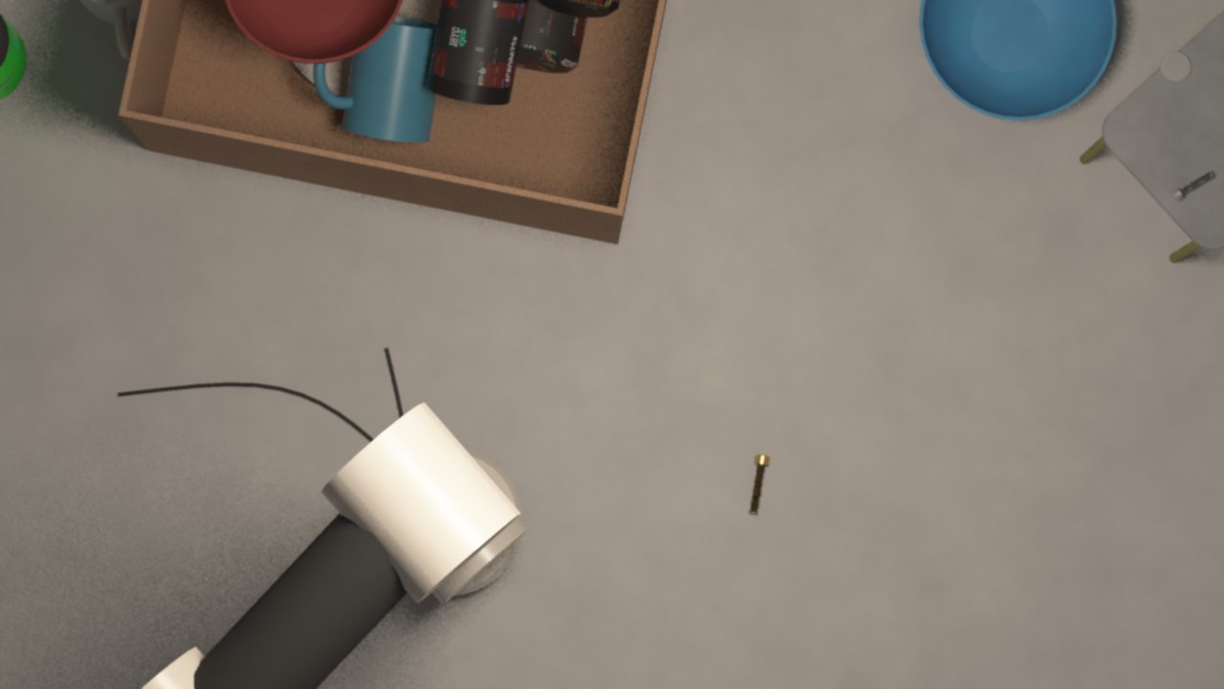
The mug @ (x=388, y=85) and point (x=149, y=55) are 0.20 m apart.
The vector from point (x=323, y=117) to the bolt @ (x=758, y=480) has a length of 0.47 m.
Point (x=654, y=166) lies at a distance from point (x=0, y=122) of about 0.55 m.
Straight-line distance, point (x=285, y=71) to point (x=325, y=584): 0.72 m.
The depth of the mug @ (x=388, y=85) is 3.08 m.
